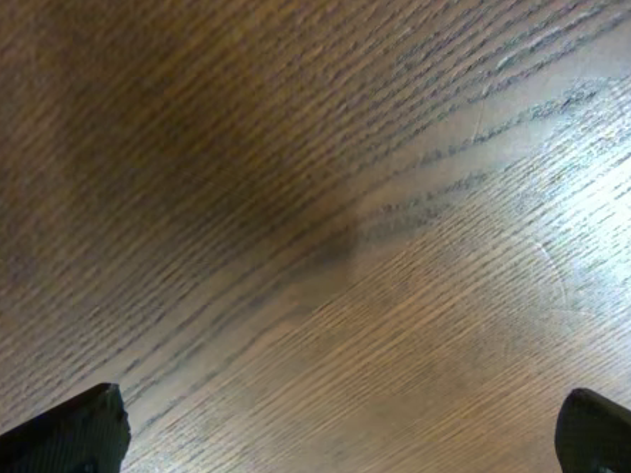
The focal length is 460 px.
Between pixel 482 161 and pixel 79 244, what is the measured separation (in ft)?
0.363

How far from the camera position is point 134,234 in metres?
0.126

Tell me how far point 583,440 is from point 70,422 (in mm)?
91

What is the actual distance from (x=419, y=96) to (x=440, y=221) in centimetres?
3.6

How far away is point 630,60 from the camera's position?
0.376 ft

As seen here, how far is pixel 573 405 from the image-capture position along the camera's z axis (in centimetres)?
8.7

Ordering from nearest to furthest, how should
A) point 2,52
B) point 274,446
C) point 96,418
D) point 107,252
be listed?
point 96,418
point 2,52
point 107,252
point 274,446

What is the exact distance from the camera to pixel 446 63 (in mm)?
113

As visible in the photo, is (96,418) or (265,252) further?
(265,252)

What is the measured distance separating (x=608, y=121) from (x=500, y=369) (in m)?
0.085

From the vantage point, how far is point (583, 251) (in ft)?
0.449

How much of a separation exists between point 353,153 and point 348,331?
56 mm

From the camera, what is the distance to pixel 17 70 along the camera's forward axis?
0.109 meters

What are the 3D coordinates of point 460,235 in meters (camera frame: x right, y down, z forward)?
(0.042, 0.000, 0.132)

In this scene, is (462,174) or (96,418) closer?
(96,418)

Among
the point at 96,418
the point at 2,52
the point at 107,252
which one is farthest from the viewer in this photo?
the point at 107,252

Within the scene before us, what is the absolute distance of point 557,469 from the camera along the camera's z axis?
0.579ft

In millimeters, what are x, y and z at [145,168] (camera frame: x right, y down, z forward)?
(-43, -17, 119)

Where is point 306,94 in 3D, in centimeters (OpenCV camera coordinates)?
(-0.2, -3.5, 11.4)

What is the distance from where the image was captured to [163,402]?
0.492ft

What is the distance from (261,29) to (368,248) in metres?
0.063

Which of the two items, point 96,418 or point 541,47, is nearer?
point 96,418

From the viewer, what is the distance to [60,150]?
116 millimetres
